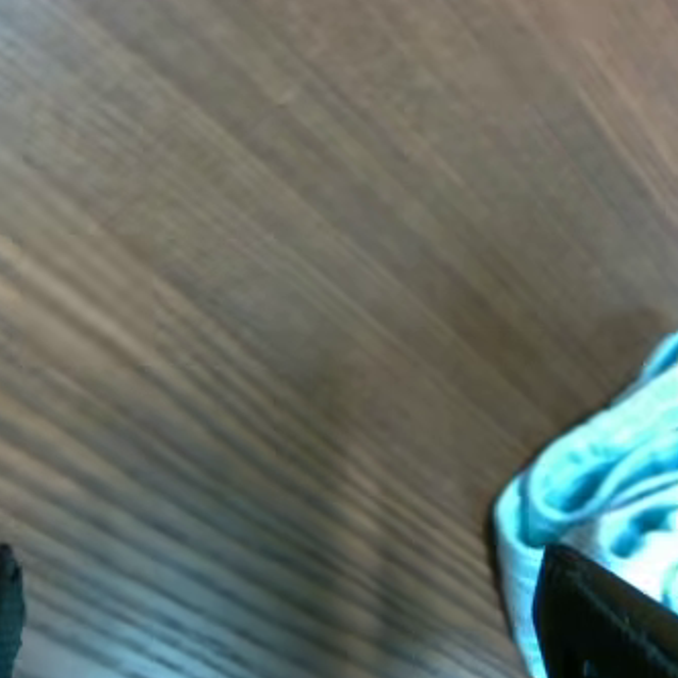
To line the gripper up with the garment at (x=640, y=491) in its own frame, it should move 4.4 inches to the right and 2.4 inches down.
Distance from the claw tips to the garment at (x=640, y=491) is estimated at 6.3 inches.
